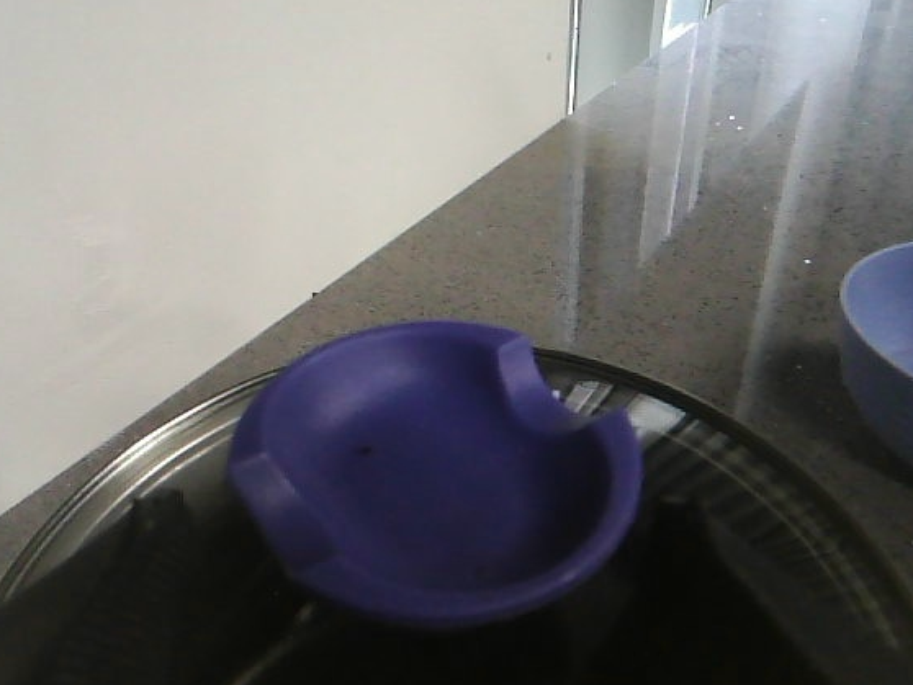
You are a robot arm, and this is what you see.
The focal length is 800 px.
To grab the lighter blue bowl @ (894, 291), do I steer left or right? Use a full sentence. From the hand's current position, the lighter blue bowl @ (894, 291) is to the right.
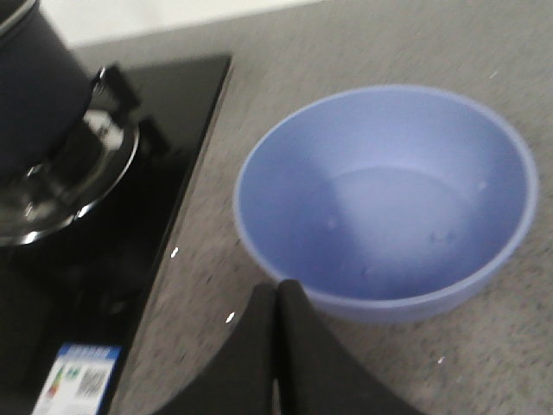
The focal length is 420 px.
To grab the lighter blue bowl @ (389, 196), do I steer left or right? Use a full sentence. From the hand's current position, the lighter blue bowl @ (389, 196) is to the right.
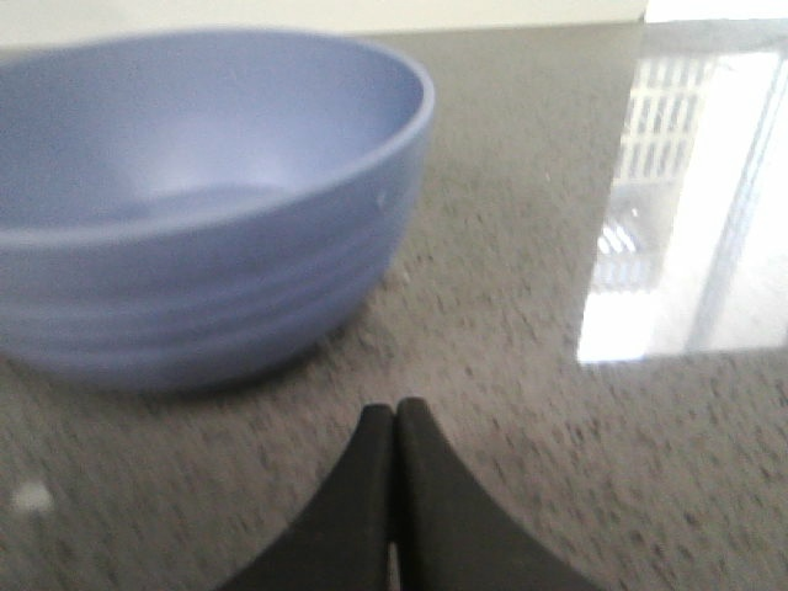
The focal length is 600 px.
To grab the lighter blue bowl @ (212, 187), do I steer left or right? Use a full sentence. From the hand's current position, the lighter blue bowl @ (212, 187) is to the left.
